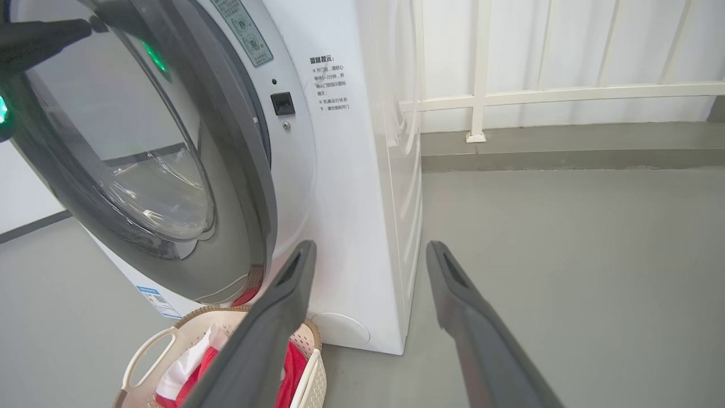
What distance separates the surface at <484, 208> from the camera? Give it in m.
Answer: Seen from the camera, the surface at <484, 208> lies at a depth of 0.911 meters.
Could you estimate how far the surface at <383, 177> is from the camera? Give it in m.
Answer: Along the camera's viewing axis, the surface at <383, 177> is 0.326 meters out.
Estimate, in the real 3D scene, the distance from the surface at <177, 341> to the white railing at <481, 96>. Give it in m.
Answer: Going straight from the surface at <177, 341> to the white railing at <481, 96> covers 1.240 meters.
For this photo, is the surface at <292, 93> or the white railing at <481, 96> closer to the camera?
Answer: Between the white railing at <481, 96> and the surface at <292, 93>, the nearer to the camera turns out to be the surface at <292, 93>.
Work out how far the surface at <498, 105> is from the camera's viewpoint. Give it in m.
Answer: The camera sees the surface at <498, 105> at a depth of 1.108 meters.
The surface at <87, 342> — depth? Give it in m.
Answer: Relative to the camera, the surface at <87, 342> sits at a depth of 0.705 meters.
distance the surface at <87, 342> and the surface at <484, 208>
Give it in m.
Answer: The segment joining the surface at <87, 342> and the surface at <484, 208> has a length of 1.201 meters.
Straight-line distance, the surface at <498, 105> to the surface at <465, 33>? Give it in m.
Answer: distance from the surface at <498, 105> to the surface at <465, 33> is roughly 0.300 meters
